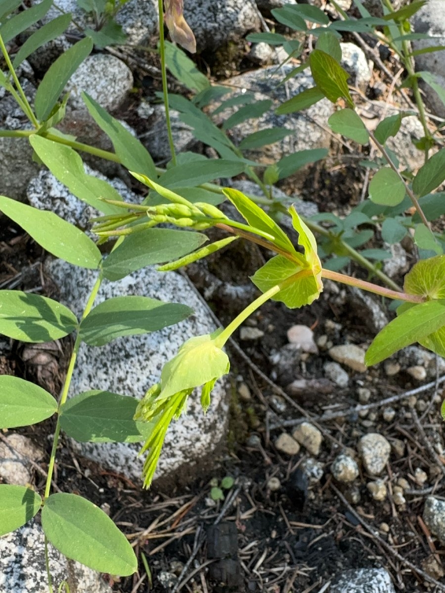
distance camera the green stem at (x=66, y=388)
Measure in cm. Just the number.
29.0
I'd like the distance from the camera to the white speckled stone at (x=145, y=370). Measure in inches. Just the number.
14.3
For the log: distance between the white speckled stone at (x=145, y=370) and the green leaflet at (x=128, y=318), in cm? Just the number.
7.5
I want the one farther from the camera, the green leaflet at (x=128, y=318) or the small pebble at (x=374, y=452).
small pebble
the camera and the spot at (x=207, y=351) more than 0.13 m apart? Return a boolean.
True
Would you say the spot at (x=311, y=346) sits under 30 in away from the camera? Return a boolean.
True
